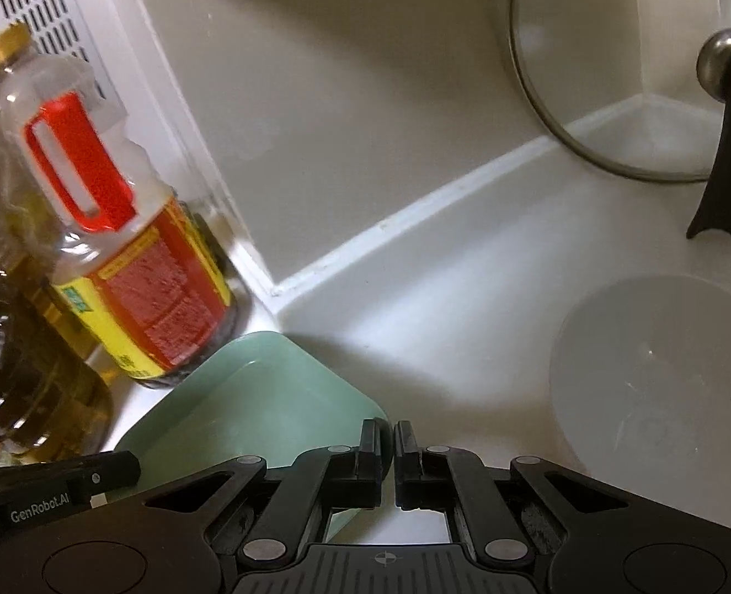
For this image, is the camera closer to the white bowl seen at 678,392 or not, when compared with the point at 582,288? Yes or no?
yes

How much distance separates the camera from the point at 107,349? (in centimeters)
approximately 26 centimeters

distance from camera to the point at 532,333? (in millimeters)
approximately 240 millimeters

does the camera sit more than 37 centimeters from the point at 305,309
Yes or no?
no

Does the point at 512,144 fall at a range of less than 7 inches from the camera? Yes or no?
no

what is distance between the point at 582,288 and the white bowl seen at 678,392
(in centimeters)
approximately 10 centimeters

